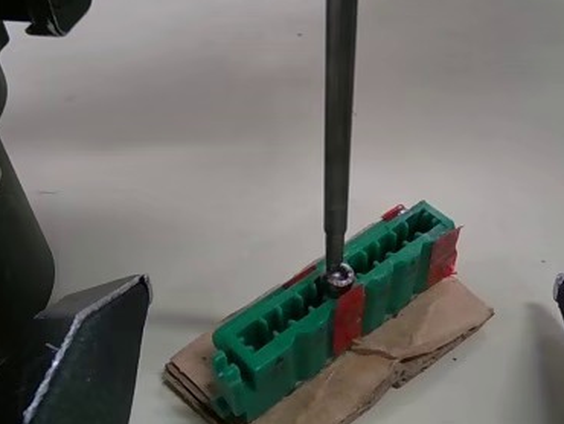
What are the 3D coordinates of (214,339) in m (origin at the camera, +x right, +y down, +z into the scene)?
(-0.010, 0.018, 0.087)

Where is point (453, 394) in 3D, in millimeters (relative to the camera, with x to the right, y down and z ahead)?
(28, 30, 95)

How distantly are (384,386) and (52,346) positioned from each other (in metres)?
0.052

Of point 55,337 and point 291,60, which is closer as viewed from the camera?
point 55,337

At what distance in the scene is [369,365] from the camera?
0.316ft

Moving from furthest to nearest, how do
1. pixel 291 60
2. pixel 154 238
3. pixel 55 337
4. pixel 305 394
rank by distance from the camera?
pixel 291 60
pixel 154 238
pixel 305 394
pixel 55 337

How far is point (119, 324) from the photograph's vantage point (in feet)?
0.281

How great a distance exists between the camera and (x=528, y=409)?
92 mm

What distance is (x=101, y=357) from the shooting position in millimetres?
78

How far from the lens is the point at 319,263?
0.308 feet

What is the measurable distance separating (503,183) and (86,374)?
96 millimetres

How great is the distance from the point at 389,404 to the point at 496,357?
0.021 meters

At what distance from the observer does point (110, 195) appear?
0.429 ft

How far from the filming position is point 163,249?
0.119 meters

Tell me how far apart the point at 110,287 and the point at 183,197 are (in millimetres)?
41

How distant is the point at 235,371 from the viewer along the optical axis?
0.276 ft

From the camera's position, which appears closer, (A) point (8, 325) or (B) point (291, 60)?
(A) point (8, 325)

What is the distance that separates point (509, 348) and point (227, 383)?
5.0 cm

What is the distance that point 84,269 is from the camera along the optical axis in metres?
0.116

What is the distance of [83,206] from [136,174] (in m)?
0.014

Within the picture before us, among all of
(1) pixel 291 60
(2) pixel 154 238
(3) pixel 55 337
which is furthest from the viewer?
(1) pixel 291 60

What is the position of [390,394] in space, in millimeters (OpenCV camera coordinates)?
(18, 30, 95)

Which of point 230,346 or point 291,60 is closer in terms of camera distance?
point 230,346
